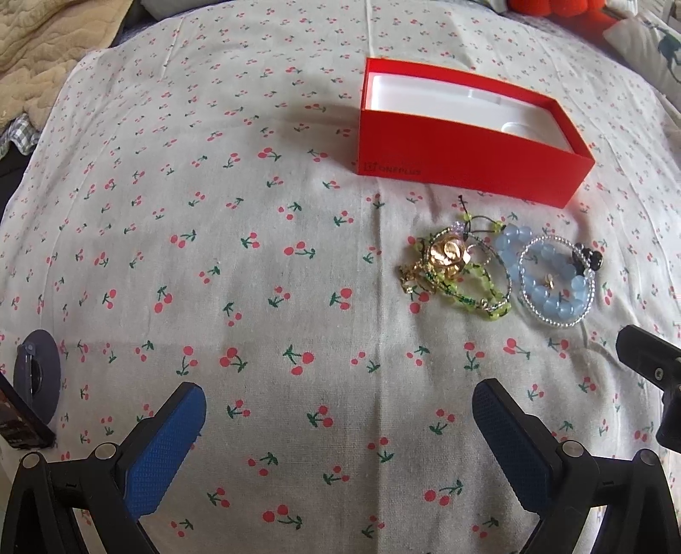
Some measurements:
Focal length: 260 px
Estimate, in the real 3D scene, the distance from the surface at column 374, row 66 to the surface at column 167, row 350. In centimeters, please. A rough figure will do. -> Taking depth into account, the surface at column 374, row 66 and the surface at column 167, row 350 are 26cm apart.
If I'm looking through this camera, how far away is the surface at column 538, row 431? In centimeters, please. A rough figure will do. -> The estimated depth of the surface at column 538, row 431 from the camera is 7cm.
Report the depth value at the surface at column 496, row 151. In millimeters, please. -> The surface at column 496, row 151 appears at a camera distance of 177mm.
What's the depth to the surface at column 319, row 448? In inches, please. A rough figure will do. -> From the viewpoint of this photo, the surface at column 319, row 448 is 5in away.
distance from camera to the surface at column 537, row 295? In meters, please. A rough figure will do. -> Relative to the camera, the surface at column 537, row 295 sits at a depth of 0.17m.
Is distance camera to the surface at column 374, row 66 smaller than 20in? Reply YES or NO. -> YES
